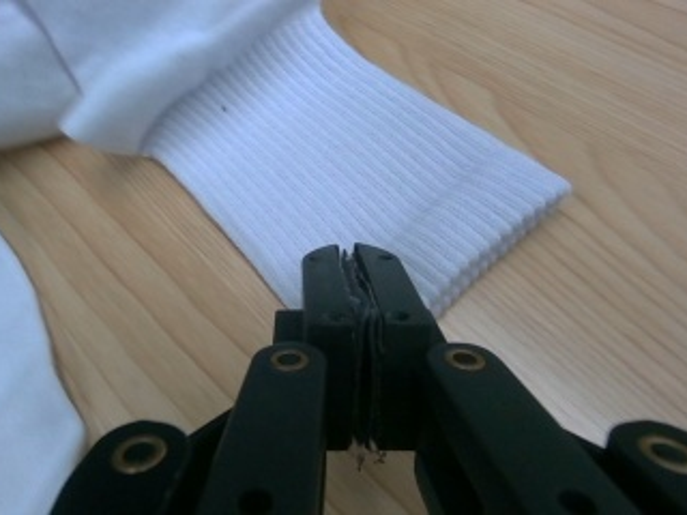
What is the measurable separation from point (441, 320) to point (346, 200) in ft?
0.125

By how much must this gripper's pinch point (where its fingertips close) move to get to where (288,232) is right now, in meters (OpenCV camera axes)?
(-0.015, -0.013, 0.012)

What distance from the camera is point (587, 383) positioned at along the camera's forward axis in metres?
0.107

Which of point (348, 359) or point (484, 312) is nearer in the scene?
point (348, 359)

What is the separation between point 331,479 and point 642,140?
0.119 m

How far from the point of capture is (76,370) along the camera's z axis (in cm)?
12.1

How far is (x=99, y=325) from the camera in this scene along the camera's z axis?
0.125m

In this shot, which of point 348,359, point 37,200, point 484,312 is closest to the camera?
point 348,359

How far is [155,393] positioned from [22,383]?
0.040 m

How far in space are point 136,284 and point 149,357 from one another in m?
0.023

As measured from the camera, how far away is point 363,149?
137 millimetres

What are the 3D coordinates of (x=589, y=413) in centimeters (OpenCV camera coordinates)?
(5.3, 3.4, 10.5)

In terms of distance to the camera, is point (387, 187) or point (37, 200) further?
point (37, 200)

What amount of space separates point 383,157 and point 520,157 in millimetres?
37

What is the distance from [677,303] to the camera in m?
0.112

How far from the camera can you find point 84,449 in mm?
111

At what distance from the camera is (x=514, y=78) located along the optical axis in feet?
0.475

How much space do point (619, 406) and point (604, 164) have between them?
2.48 inches

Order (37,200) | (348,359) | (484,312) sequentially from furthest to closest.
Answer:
(37,200), (484,312), (348,359)

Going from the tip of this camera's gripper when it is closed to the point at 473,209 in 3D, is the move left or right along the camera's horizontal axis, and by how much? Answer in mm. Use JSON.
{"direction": "right", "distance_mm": 32}

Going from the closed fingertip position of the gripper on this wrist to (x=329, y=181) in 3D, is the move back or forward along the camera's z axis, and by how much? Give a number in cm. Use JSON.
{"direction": "forward", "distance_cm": 2.2}

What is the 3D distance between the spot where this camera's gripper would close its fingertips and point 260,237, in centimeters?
3.1

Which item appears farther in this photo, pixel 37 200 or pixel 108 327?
pixel 37 200

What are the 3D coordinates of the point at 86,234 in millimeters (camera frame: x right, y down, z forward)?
(-80, -7, 138)

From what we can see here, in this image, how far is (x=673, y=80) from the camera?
0.138 meters

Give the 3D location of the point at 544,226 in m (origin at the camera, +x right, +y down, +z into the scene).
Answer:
(0.051, -0.008, 0.124)

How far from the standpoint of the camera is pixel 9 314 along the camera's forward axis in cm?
13.0
